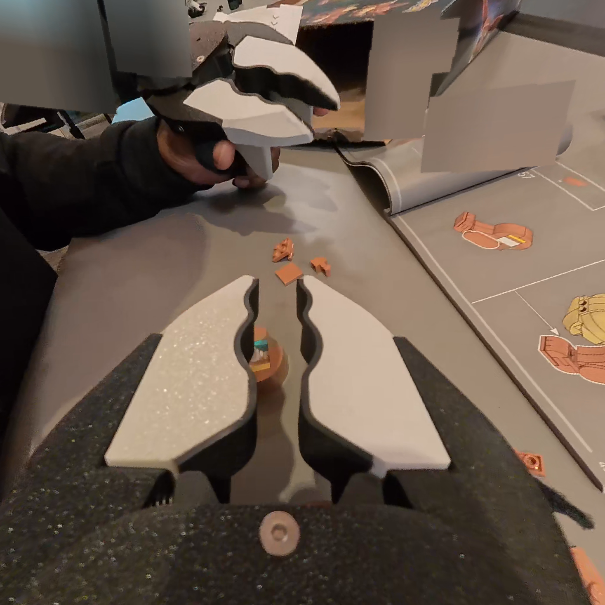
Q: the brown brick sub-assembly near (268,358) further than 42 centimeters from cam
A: no
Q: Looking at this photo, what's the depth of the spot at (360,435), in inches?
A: 2.7 inches
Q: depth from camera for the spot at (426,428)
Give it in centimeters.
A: 7.2 centimeters
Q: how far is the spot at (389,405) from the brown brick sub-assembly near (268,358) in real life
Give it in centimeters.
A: 11.4 centimeters
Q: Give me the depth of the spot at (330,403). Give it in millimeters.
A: 75 millimeters
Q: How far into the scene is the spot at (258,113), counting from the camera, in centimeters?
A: 19.5 centimeters
